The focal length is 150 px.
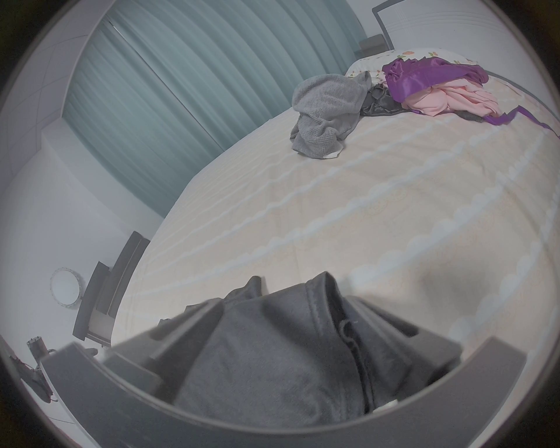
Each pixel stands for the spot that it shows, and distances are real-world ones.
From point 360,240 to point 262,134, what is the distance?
2.475 ft

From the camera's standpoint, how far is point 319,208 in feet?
0.62

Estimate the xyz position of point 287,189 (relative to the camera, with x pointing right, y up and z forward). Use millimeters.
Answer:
(14, 59, 254)

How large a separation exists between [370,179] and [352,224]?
70 millimetres

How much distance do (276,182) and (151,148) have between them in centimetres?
193.3

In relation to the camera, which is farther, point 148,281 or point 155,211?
point 155,211

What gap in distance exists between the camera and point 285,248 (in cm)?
18.1

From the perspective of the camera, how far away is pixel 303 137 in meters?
0.25

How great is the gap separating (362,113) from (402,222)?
1.013 ft

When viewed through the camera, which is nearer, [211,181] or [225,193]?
[225,193]

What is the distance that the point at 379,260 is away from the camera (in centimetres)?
11.5

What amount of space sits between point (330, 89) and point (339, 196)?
0.25 metres

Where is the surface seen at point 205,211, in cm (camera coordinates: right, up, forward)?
(-22.7, 3.8, 43.2)

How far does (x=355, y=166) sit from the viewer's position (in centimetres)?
19.7

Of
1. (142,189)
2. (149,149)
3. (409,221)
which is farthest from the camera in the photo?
(142,189)

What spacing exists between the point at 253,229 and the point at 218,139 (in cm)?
148.8

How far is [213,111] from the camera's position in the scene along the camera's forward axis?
3.680ft

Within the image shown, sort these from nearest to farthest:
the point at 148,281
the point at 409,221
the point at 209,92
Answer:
1. the point at 409,221
2. the point at 148,281
3. the point at 209,92

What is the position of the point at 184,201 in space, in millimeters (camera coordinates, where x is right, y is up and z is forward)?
(-559, 132, 791)

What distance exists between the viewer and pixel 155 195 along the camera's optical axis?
177.1 centimetres

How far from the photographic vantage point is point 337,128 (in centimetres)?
24.2

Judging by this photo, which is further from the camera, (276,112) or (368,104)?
(276,112)

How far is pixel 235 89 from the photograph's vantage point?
995 millimetres
